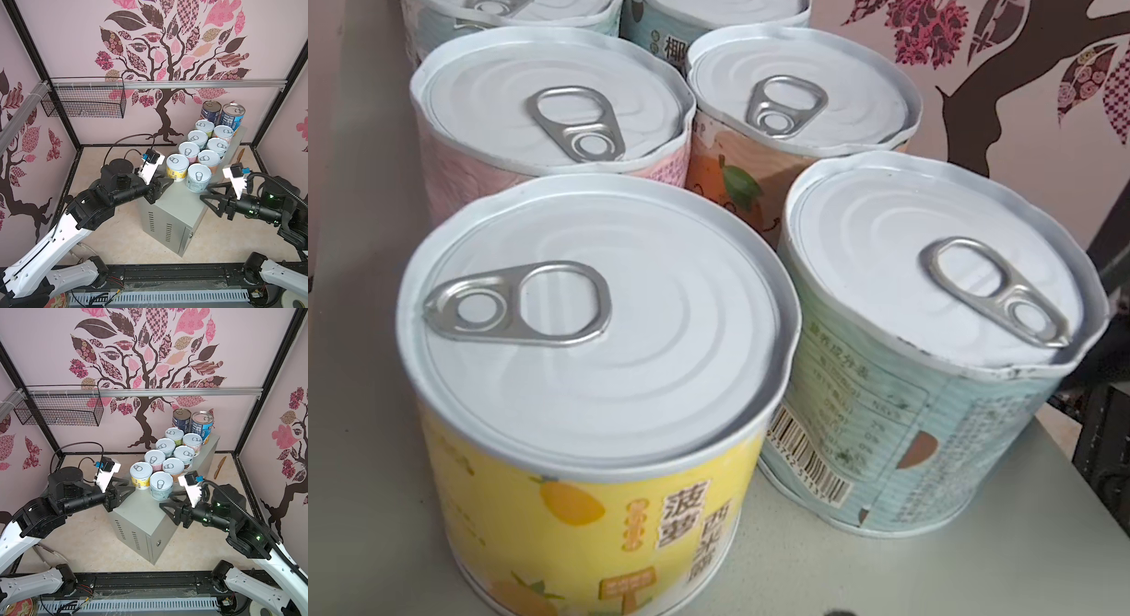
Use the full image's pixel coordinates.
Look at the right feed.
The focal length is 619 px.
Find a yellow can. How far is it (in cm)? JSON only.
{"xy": [592, 398], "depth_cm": 10.2}
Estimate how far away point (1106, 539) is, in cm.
16.9
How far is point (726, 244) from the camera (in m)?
0.134
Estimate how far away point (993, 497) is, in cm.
17.4
